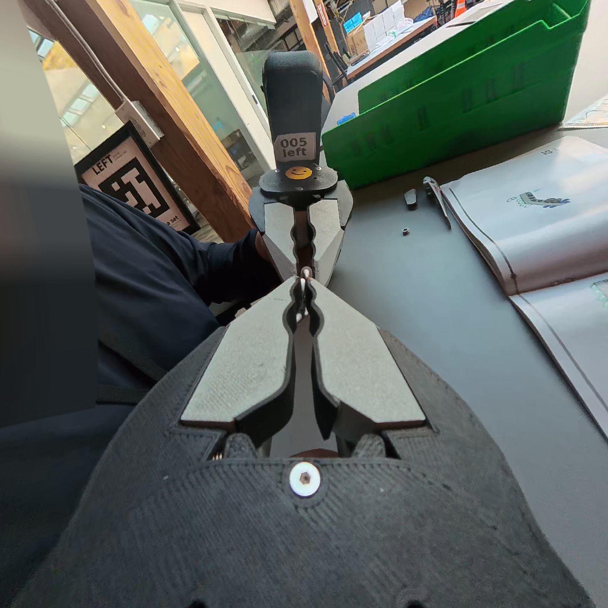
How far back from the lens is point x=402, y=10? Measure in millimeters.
2727 millimeters, roughly.

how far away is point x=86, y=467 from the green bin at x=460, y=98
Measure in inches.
Close to 20.9 inches.

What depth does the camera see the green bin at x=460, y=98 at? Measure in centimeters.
Roughly 29.8 centimeters from the viewpoint.

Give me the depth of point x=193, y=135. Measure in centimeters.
Roughly 84.4 centimeters from the viewpoint.

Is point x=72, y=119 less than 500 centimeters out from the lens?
Yes.

